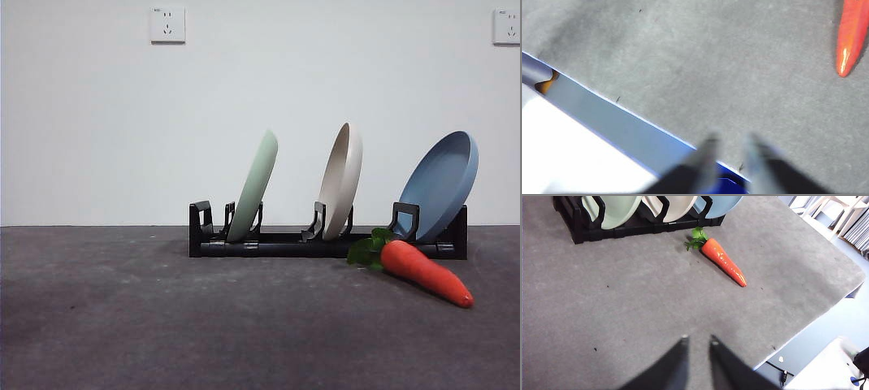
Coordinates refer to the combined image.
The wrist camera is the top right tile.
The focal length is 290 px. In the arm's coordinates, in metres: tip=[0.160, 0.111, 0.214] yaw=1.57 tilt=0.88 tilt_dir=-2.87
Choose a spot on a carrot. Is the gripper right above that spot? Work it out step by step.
Carrot: at (856, 16)
Where the gripper would land: (791, 191)
Gap right in the image ≈ 0.091 m
Gap up in the image ≈ 0.181 m
Image right, in the arm's axes = (cos(yaw), sin(yaw)) = (cos(1.57), sin(1.57)) = (0.001, 1.000)
Image up, in the arm's axes = (-sin(yaw), cos(yaw)) = (-1.000, 0.001)
Move = gap right × image right + gap up × image up = 0.091 × (0.001, 1.000) + 0.181 × (-1.000, 0.001) = (-0.181, 0.091) m
New position = tip + move = (0.160, 0.111) + (-0.181, 0.091) = (-0.021, 0.202) m
Length of the move = √((-0.181)² + 0.091²) = 0.203 m
Lined up (within 0.02 m)? 0.203 ≥ 0.02, so no
